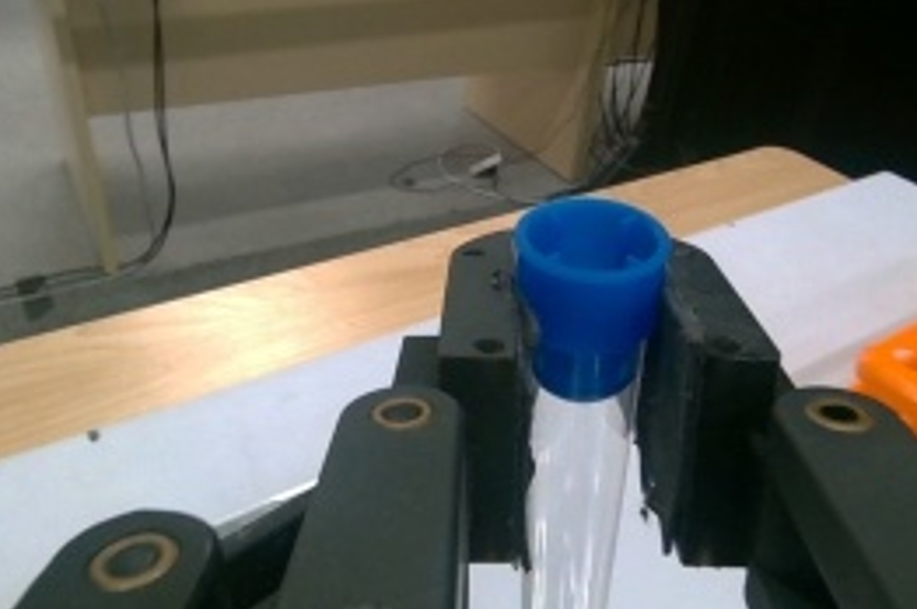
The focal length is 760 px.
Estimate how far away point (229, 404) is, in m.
0.330
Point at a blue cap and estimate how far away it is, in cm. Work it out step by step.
Pixel: (593, 295)
Endpoints: (519, 299), (659, 299)
Size in pixels = 659 - 519 = 140 px
Physical size ≈ 1.7 cm
Distance = focal length · physical size / size in pixels = 760 · 1.7 / 140 = 9.2 cm
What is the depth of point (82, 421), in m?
0.340
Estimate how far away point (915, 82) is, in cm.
119.8
